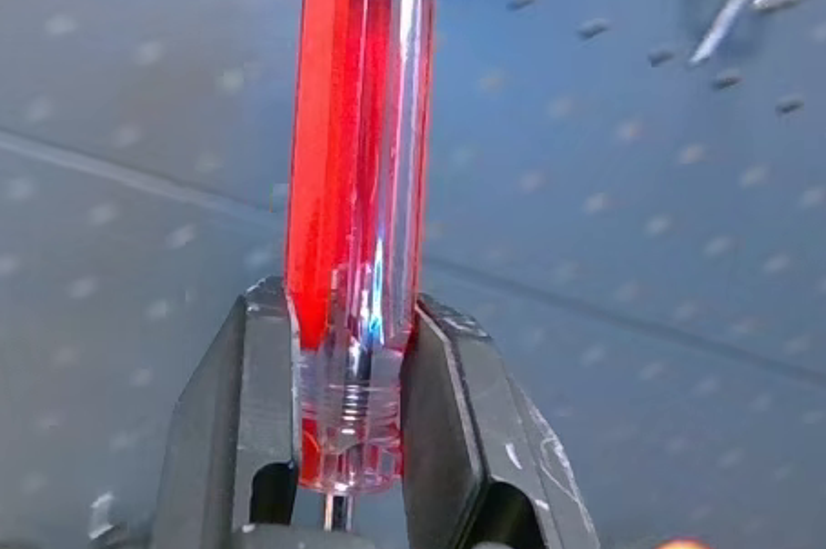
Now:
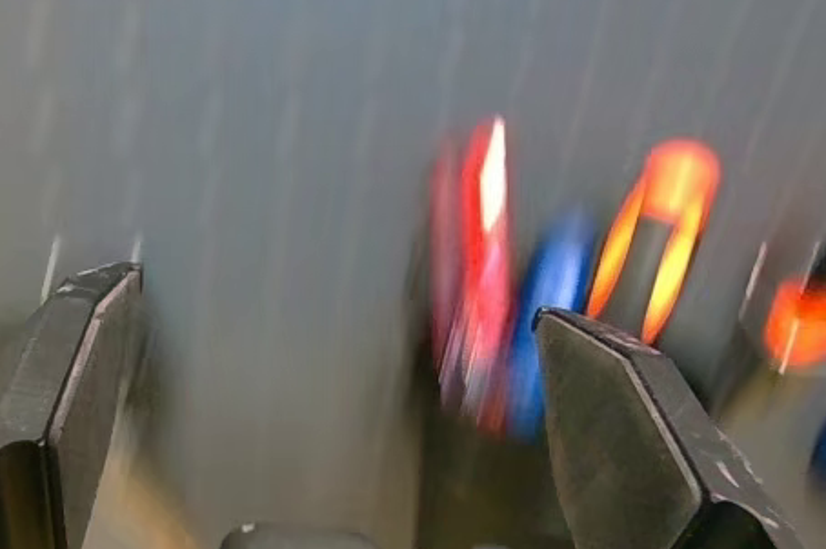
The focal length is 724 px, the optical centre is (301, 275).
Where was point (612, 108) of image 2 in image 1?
[633, 492]
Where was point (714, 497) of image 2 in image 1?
on the gripper
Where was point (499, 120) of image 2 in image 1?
hidden
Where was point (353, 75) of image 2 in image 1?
hidden
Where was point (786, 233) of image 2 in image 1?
out of view
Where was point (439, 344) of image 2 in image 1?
out of view
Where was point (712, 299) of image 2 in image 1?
out of view
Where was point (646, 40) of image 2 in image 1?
[671, 444]
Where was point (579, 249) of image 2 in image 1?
out of view
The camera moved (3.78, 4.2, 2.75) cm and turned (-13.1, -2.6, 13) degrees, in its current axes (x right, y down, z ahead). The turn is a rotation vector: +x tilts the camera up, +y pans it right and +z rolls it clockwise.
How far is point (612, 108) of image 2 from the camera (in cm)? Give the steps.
Same point in image 1: (633, 492)
Lens distortion: small
Corrected for the turn = (633, 492) rotated by (13.1, 2.6, -13) degrees = (685, 242)
Shift in y = 242 − 108 = 134 px
Pixels from centre = 242 − 275 = -33 px
Depth = (focal length × move down − pixels from centre × move ahead) ÷ shift = (724 × 4.2 − (-33) × 2.75) ÷ 134 = (3040.8 − (-90.75)) ÷ 134 = 3131.55 ÷ 134 = 23.4 cm
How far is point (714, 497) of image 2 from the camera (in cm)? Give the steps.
Same point in image 1: it moves with the camera, so can't triangulate
Depth ≈ 8.1 cm
